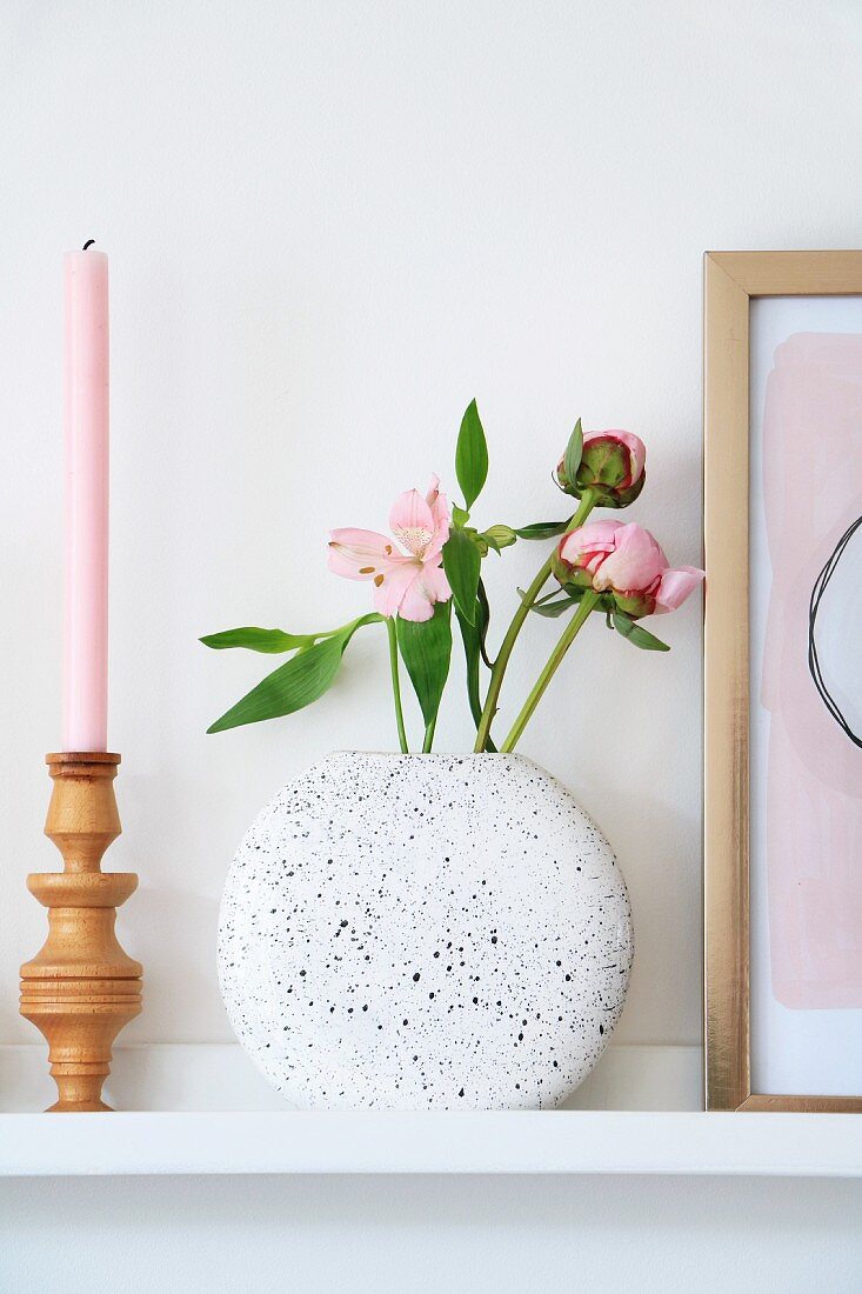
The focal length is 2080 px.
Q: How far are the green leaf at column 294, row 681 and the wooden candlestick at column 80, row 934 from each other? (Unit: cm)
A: Roughly 16.3 cm
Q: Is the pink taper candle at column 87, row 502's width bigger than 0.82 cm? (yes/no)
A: Yes
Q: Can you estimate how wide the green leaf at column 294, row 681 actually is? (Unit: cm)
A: Roughly 2.4 cm
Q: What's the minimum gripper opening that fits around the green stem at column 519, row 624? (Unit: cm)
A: Roughly 0.6 cm
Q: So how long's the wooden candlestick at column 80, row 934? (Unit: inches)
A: Roughly 6.8 in
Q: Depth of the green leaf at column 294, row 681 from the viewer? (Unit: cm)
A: Roughly 104.5 cm
